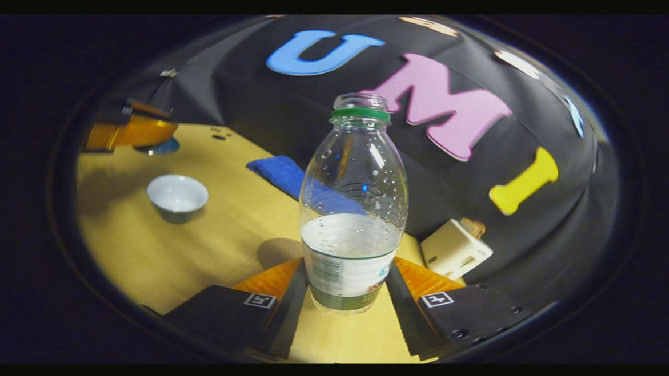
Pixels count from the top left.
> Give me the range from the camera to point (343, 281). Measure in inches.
I'd estimate 3.9 in.
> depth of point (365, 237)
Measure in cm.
Roughly 9.3 cm from the viewpoint.
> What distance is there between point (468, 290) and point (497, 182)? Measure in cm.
Roughly 61.5 cm.
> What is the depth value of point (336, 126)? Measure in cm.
The camera is 10.1 cm from point (336, 126).
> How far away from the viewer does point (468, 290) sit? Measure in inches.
Close to 2.5 in.
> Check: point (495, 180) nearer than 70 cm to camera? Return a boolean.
true
